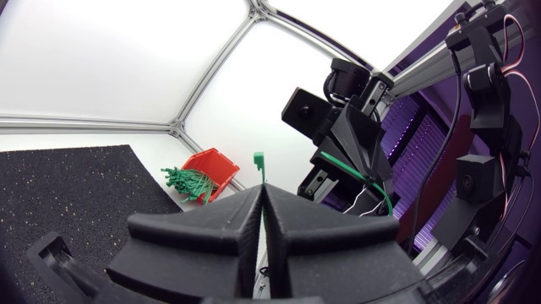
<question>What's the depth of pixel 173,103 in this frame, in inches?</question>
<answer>It's roughly 33.3 inches from the lens.</answer>
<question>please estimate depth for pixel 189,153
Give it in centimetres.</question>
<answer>Roughly 86.9 centimetres from the viewpoint.</answer>
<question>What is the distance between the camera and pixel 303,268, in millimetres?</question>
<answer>Close to 34 millimetres.</answer>
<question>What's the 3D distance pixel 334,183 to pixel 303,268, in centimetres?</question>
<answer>Close to 78.2 centimetres.</answer>
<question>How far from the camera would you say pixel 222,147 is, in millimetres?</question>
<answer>Close to 896 millimetres.</answer>
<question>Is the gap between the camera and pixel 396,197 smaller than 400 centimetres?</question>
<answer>Yes.</answer>
